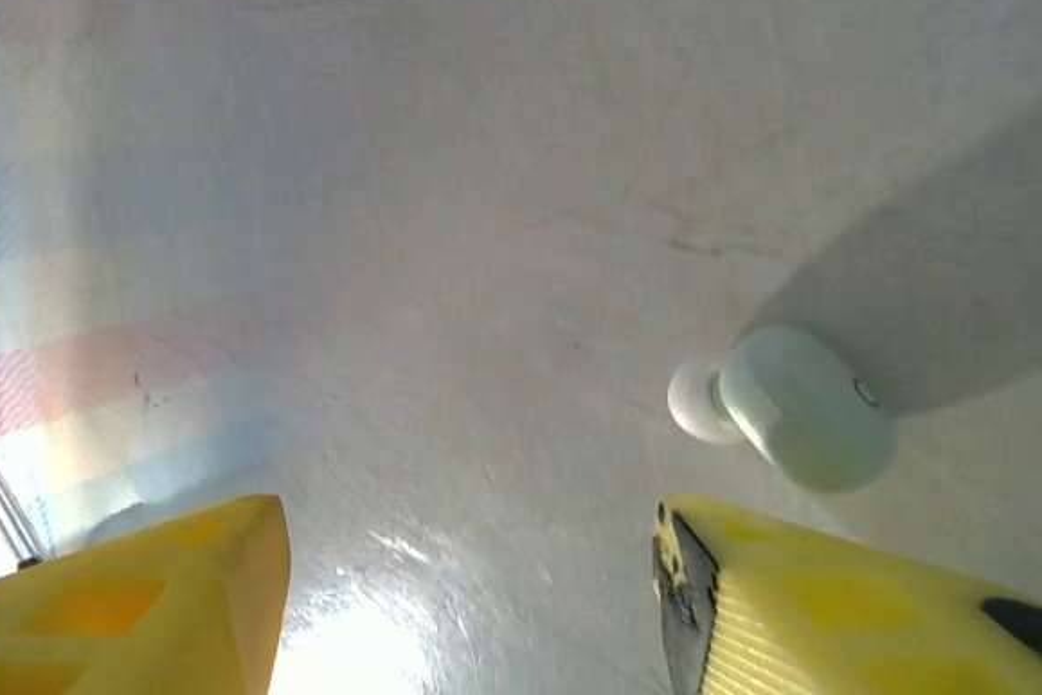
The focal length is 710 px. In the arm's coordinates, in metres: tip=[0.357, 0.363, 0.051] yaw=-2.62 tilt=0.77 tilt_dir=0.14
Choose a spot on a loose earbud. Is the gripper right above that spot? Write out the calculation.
Loose earbud: at (785, 407)
Going straight down, the gripper lands at: (612, 441)
Gap right in the image ~ 0.028 m
Gap up in the image ~ 0.015 m
Image right, in the arm's axes = (cos(yaw), sin(yaw)) = (cos(-2.62), sin(-2.62)) = (-0.867, -0.498)
Image up, in the arm's axes = (-sin(yaw), cos(yaw)) = (0.498, -0.867)
Move = gap right * image right + gap up * image up = 0.028 * (-0.867, -0.498) + 0.015 * (0.498, -0.867) = (-0.017, -0.027) m
Goal = tip + move = (0.357, 0.363) + (-0.017, -0.027) = (0.340, 0.336) m
Length of the move = sqrt((-0.017)**2 + (-0.027)**2) = 0.032 m
Lined up (within 0.02 m)? 0.032 >= 0.02, so no
